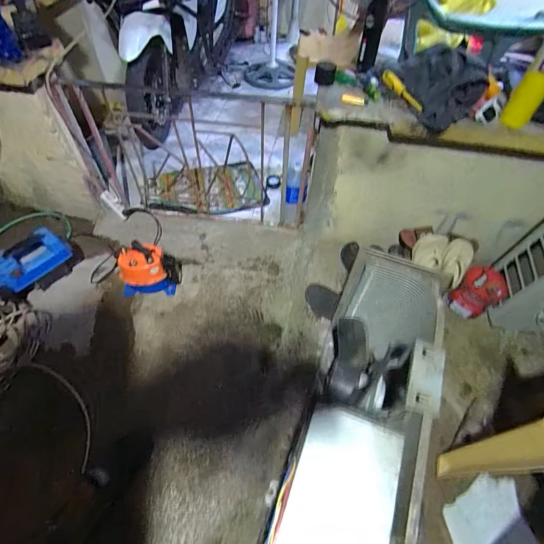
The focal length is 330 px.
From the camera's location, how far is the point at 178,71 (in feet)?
6.202

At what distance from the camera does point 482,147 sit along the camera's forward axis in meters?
1.021

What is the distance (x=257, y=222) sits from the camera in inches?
61.30

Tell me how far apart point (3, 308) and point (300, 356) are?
3.864 ft

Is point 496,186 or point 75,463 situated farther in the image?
point 496,186

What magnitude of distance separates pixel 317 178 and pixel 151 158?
1057 millimetres

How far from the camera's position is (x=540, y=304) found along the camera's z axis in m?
1.078

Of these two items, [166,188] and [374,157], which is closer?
[374,157]

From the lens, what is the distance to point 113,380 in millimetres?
1180

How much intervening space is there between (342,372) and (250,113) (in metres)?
1.907

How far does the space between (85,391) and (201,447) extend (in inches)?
18.09

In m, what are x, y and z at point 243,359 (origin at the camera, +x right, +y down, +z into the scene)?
(-0.106, 0.328, 1.233)

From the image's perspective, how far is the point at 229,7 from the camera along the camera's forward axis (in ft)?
6.976

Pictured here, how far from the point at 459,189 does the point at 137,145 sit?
164.5cm

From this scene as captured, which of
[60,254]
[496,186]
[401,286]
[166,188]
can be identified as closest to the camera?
[401,286]

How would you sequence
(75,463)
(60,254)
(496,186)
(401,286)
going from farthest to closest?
(60,254) → (496,186) → (75,463) → (401,286)

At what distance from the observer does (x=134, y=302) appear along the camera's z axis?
1329mm

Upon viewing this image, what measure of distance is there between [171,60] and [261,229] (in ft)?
3.629

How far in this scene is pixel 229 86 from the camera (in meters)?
2.276

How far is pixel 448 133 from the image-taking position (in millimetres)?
983

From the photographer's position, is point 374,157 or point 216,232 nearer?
point 374,157

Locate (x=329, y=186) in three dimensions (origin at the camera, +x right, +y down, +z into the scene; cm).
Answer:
(22.1, -33.0, 127.2)

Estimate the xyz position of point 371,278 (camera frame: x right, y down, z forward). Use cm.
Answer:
(26.1, 1.8, 87.0)
